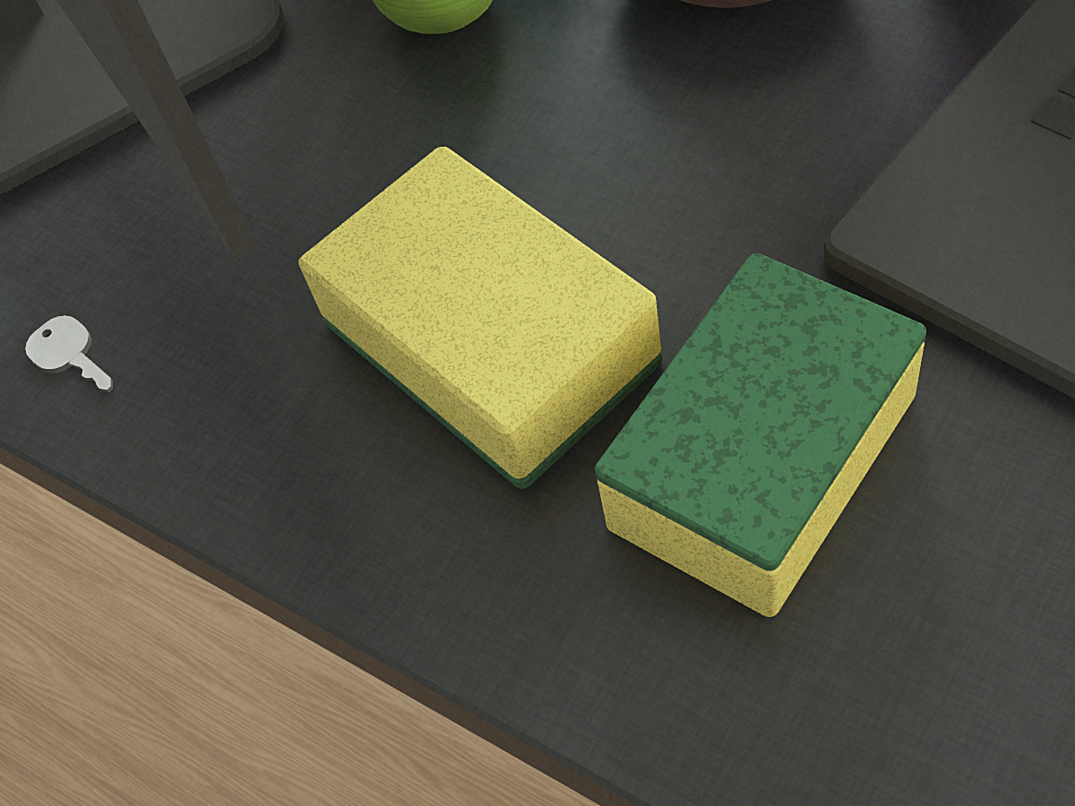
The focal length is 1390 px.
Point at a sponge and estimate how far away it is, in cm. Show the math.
Location: (485, 313)
Endpoints: (367, 205), (609, 411)
Size in pixels = sqrt((609 - 367)^2 + (411 - 205)^2) = 318 px
Actual size: about 11.6 cm
Depth = focal length * actual size / size in pixels = 1390 * 11.6 / 318 = 50.7 cm
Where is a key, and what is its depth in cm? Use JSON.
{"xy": [65, 350], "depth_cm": 53.1}
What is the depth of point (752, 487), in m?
0.418
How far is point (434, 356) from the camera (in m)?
0.461
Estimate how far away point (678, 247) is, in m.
0.522
